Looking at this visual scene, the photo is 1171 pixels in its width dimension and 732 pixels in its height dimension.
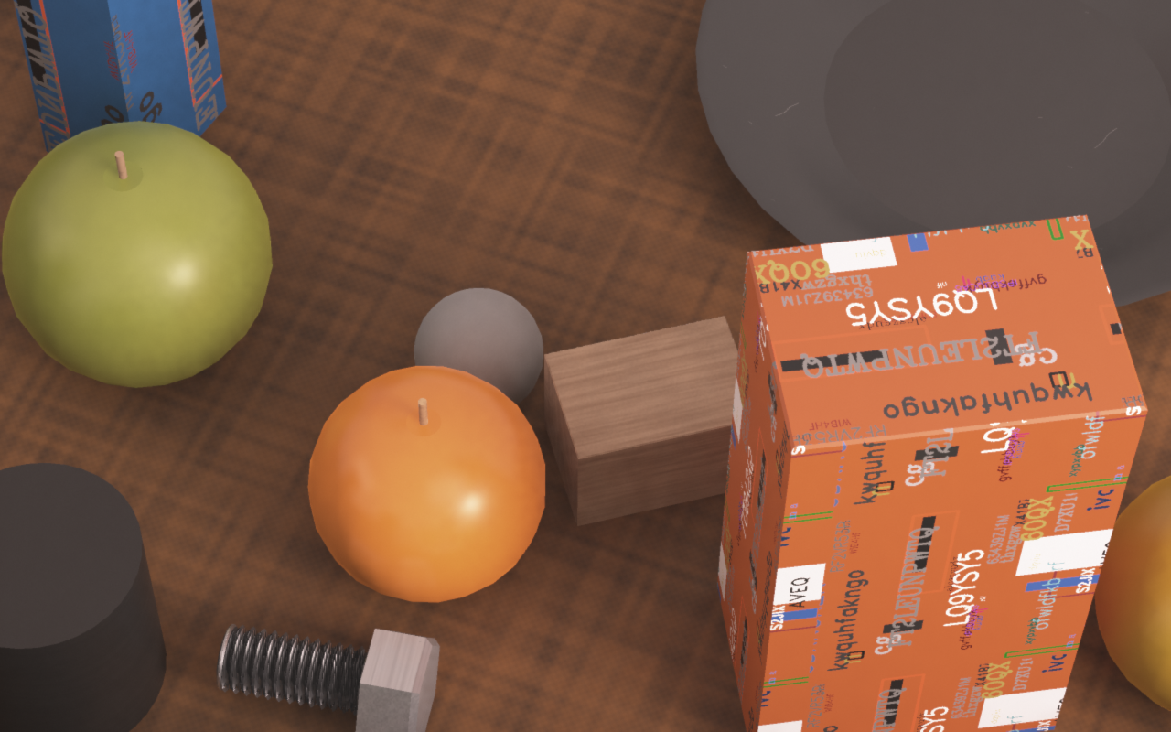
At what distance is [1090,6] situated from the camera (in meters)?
1.003

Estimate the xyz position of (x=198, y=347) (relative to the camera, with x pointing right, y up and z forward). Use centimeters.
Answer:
(-11.6, 0.6, 87.3)

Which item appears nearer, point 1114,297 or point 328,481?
point 328,481

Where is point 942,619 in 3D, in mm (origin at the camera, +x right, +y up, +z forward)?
(96, -68, 780)

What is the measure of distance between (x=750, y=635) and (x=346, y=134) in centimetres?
25.5

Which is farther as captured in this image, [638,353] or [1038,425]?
[638,353]

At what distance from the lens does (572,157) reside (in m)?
0.967

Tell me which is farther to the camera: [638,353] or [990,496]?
[638,353]

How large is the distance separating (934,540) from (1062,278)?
0.075 m

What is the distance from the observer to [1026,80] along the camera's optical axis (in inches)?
38.71

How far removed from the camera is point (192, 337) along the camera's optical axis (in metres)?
0.868

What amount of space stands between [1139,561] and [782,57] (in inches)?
9.78

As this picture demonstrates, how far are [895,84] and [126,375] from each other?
0.925ft

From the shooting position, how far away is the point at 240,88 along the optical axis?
3.224 ft

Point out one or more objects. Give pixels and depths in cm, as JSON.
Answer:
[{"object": "bolt", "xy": [337, 674], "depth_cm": 82.7}, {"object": "box", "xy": [922, 477], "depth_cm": 72.0}]

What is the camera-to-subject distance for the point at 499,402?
84.1 cm

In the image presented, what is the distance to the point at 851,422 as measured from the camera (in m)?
0.707

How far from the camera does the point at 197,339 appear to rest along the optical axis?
870 mm
